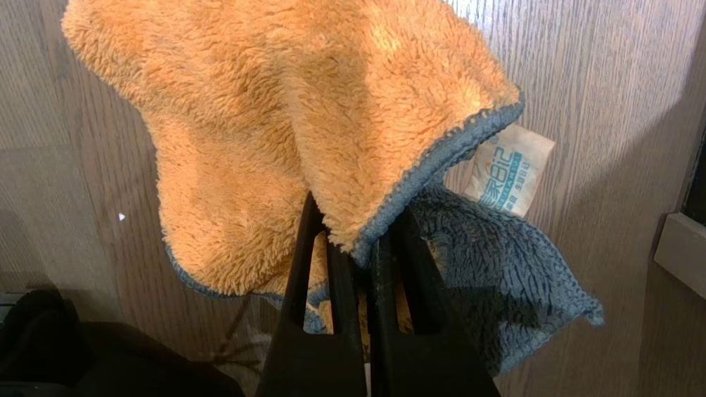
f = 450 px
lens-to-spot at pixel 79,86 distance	40 centimetres
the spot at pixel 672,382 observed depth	63 centimetres
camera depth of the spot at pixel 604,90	46 centimetres
